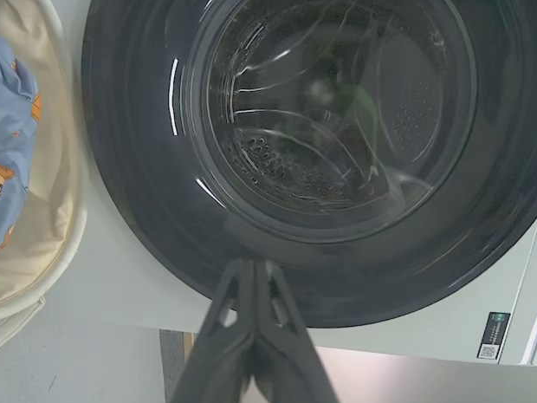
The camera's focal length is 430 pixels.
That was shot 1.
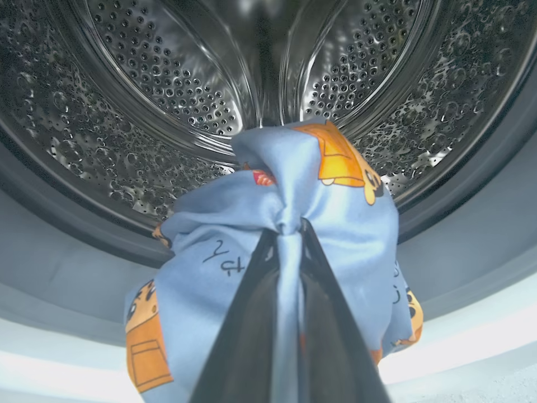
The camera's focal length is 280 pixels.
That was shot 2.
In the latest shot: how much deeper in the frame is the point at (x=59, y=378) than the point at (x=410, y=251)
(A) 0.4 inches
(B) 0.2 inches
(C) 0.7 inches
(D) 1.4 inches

(D) 1.4 inches

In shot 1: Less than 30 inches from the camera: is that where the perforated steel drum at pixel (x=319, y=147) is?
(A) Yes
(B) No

(A) Yes

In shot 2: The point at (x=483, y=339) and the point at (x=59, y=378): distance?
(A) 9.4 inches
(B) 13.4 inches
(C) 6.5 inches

(B) 13.4 inches

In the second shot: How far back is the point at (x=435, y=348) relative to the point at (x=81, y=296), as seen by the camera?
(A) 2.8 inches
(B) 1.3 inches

(B) 1.3 inches

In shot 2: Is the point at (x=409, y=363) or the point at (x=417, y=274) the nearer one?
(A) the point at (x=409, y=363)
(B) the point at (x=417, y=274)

(B) the point at (x=417, y=274)

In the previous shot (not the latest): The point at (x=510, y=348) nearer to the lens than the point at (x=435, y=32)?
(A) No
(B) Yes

(A) No

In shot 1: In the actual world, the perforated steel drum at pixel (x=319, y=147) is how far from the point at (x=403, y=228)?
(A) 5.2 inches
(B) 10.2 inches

(A) 5.2 inches

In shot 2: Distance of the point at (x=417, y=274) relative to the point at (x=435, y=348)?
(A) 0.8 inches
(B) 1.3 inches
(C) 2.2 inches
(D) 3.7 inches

(D) 3.7 inches

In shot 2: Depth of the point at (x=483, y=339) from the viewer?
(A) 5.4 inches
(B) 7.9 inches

(B) 7.9 inches

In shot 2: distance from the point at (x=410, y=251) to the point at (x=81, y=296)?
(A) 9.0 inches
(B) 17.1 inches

(A) 9.0 inches

